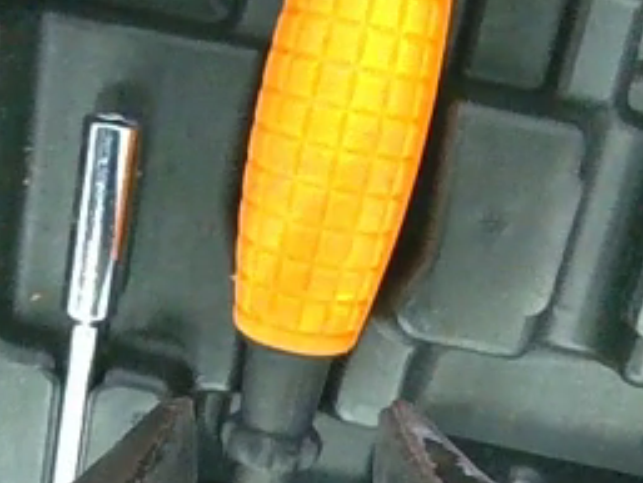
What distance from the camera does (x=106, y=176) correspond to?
0.16m

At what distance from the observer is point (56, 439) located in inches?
6.66

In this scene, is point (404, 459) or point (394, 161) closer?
point (404, 459)

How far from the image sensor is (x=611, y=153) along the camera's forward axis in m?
0.16

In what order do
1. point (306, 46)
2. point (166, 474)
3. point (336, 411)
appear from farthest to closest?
point (336, 411), point (306, 46), point (166, 474)

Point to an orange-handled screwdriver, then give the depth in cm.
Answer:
[341, 141], 14.7 cm

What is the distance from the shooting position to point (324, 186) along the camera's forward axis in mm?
149

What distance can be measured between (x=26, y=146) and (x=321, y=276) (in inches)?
2.13

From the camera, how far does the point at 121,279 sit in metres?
0.16

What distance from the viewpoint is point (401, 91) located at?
0.15 m

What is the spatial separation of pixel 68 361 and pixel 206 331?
2.4 centimetres

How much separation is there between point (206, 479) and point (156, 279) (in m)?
0.04

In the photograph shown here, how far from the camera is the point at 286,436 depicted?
0.17m

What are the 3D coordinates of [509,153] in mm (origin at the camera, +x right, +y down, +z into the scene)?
(29, -13, 154)

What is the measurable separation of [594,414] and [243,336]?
6.6 cm

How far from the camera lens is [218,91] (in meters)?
0.16

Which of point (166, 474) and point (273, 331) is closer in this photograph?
point (166, 474)

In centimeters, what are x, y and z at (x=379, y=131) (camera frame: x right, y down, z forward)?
(0.8, -1.6, 14.8)
